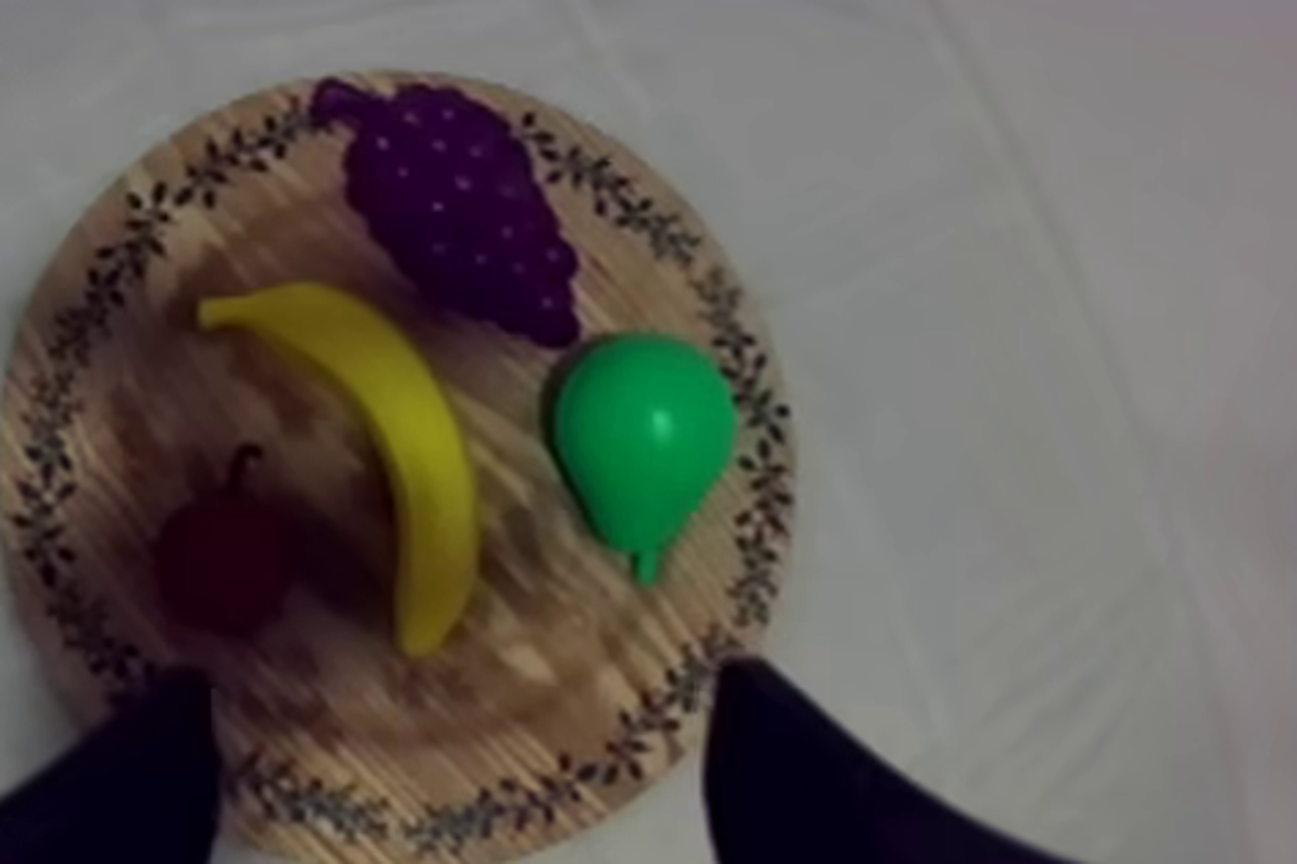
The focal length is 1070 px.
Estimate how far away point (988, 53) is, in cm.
47.9
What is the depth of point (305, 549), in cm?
38.1
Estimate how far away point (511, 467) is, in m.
0.403
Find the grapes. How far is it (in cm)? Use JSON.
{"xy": [459, 193], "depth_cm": 35.2}
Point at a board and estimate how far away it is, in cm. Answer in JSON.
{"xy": [143, 289], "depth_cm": 36.7}
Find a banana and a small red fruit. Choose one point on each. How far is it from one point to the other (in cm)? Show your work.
Banana: pixel (423, 467), depth ≈ 35.9 cm
Small red fruit: pixel (226, 558), depth ≈ 33.7 cm
Offset across the image ≈ 6.9 cm
Depth offset = 35.9 − 33.7 = 2.2 cm
Distance = √(offset across the image² + depth offset²) = √(6.9² + 2.2²) = 7.2 cm
